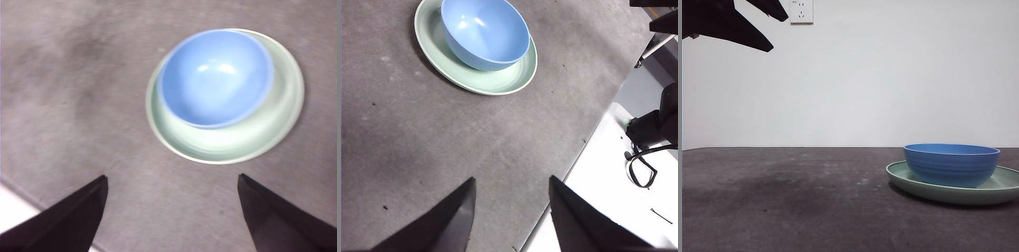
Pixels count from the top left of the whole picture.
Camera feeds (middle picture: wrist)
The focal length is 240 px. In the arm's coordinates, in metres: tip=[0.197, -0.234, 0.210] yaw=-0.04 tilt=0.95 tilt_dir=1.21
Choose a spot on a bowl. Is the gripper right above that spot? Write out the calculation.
Bowl: pixel (484, 32)
Where the gripper would land: (448, 228)
Offset right in the image ≈ 0.016 m
Offset up in the image ≈ 0.309 m
Image right, in the arm's axes = (cos(yaw), sin(yaw)) = (cos(-0.04), sin(-0.04)) = (0.999, -0.040)
Image up, in the arm's axes = (-sin(yaw), cos(yaw)) = (0.040, 0.999)
Move = offset right * image right + offset up * image up = 0.016 * (0.999, -0.040) + 0.309 * (0.040, 0.999) = (0.028, 0.308) m
Goal = tip + move = (0.197, -0.234) + (0.028, 0.308) = (0.225, 0.074) m
Length of the move = sqrt(0.028^2 + 0.308^2) = 0.309 m
Lined up (within 0.02 m)? 0.309 >= 0.02, so no
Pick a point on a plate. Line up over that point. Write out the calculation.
Plate: pixel (498, 82)
Where the gripper would land: (448, 228)
Offset right in the image ≈ 0.048 m
Offset up in the image ≈ 0.219 m
Image right, in the arm's axes = (cos(yaw), sin(yaw)) = (cos(-0.04), sin(-0.04)) = (0.999, -0.040)
Image up, in the arm's axes = (-sin(yaw), cos(yaw)) = (0.040, 0.999)
Move = offset right * image right + offset up * image up = 0.048 * (0.999, -0.040) + 0.219 * (0.040, 0.999) = (0.057, 0.217) m
Goal = tip + move = (0.197, -0.234) + (0.057, 0.217) = (0.254, -0.017) m
Length of the move = sqrt(0.057^2 + 0.217^2) = 0.224 m
Lined up to begin with (within 0.02 m)? 0.224 >= 0.02, so no
